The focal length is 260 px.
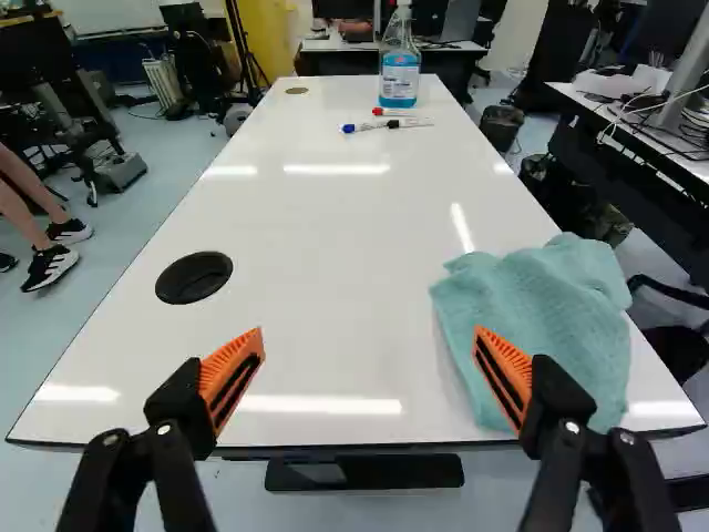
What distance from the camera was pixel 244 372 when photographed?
0.157 metres

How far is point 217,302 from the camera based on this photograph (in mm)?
307

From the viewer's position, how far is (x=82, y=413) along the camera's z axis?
0.225 metres

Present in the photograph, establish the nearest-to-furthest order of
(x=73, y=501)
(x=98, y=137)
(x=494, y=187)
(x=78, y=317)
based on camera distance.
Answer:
(x=73, y=501)
(x=494, y=187)
(x=78, y=317)
(x=98, y=137)

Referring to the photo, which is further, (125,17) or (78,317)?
(125,17)

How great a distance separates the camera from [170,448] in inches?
3.83

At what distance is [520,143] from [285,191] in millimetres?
2658

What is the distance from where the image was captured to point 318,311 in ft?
0.970

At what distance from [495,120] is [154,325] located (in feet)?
7.739

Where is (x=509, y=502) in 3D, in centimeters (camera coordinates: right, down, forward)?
(39.9, 62.0, 71.4)

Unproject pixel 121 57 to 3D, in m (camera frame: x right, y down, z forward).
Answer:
(-3.061, -2.780, 3.173)

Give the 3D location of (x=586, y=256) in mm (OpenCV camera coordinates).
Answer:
(222, -21, 261)

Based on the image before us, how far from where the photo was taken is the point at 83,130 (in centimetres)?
162.8

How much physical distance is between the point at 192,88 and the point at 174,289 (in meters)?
3.399

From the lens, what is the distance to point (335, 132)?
2.129 feet

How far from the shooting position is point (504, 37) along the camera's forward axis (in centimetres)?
325.0

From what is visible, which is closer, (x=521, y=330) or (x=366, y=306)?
(x=521, y=330)

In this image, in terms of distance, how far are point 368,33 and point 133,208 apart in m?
1.819

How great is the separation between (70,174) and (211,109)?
1440mm

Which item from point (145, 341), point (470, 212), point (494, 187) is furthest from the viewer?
point (494, 187)

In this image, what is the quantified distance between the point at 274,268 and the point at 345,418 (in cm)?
20.2

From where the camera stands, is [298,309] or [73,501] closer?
[73,501]

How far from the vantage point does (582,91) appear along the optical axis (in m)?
0.862
